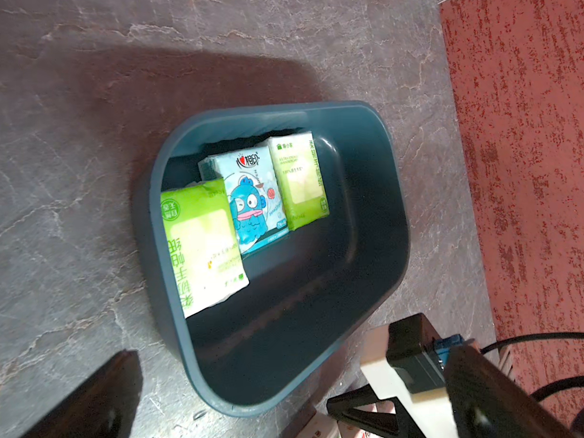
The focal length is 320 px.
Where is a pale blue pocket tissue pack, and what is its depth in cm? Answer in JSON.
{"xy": [245, 170], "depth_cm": 23.4}
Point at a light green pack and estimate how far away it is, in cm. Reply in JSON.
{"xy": [210, 276], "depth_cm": 20.3}
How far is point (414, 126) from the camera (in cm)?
51.0
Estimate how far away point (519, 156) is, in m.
0.640
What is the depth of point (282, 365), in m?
0.212
